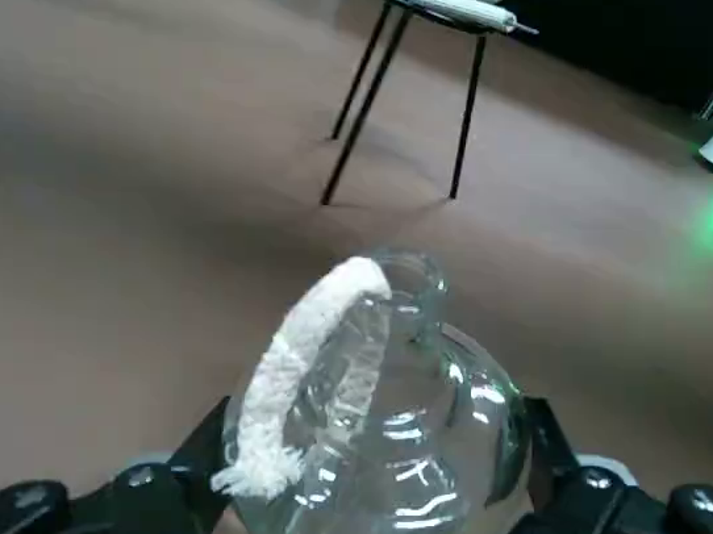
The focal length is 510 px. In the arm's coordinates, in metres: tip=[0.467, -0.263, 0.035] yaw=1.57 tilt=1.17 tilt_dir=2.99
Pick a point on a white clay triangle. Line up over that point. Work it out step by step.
White clay triangle: pixel (454, 7)
Spot straight below the gripper: (388, 409)
Offset right in the image ≈ -0.002 m
Offset up in the image ≈ 0.205 m
Image right, in the arm's axes = (cos(yaw), sin(yaw)) = (cos(1.57), sin(1.57)) = (0.001, 1.000)
Image up, in the arm's axes = (-sin(yaw), cos(yaw)) = (-1.000, 0.001)
Move = offset right × image right + offset up × image up = -0.002 × (0.001, 1.000) + 0.205 × (-1.000, 0.001) = (-0.205, -0.002) m
Goal = tip + move = (0.467, -0.263) + (-0.205, -0.002) = (0.262, -0.265) m
Distance to move = √((-0.205)² + (-0.002)²) = 0.205 m
Lined up before the move (within 0.02 m)? 0.205 ≥ 0.02, so no
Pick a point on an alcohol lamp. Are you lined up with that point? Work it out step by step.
Alcohol lamp: pixel (388, 414)
Spot straight below the gripper: (388, 409)
Offset right in the image ≈ -0.006 m
Offset up in the image ≈ -0.024 m
Image right, in the arm's axes = (cos(yaw), sin(yaw)) = (cos(1.57), sin(1.57)) = (0.001, 1.000)
Image up, in the arm's axes = (-sin(yaw), cos(yaw)) = (-1.000, 0.001)
Move = offset right × image right + offset up × image up = -0.006 × (0.001, 1.000) + (-0.024) × (-1.000, 0.001) = (0.024, -0.006) m
Goal = tip + move = (0.467, -0.263) + (0.024, -0.006) = (0.491, -0.269) m
Distance to move = √(0.024² + (-0.006)²) = 0.025 m
Lined up (within 0.02 m)? 0.025 ≥ 0.02, so no
